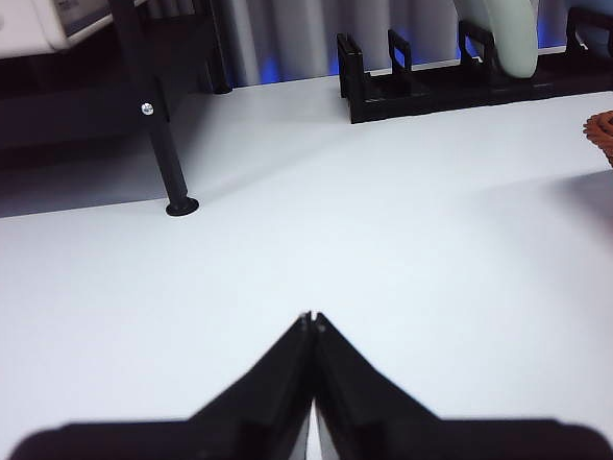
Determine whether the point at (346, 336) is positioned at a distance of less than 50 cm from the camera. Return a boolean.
True

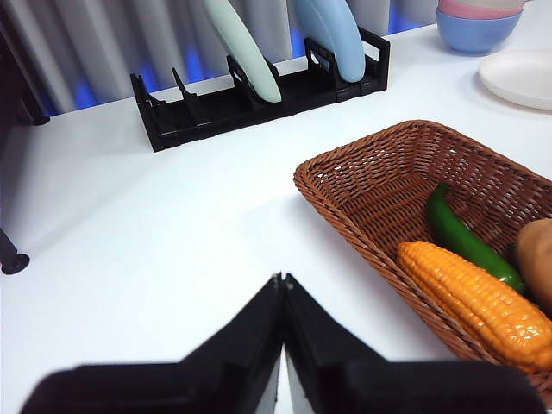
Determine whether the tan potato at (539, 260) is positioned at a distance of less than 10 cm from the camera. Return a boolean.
False

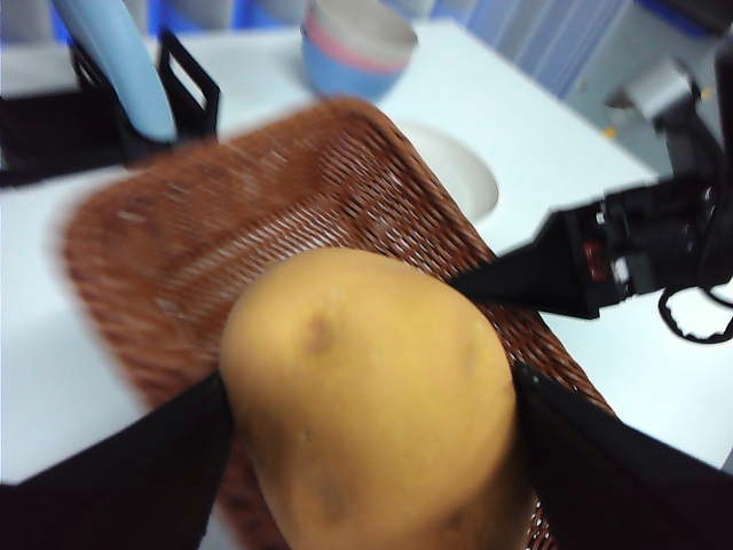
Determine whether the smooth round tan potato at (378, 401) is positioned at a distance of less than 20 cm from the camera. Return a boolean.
True

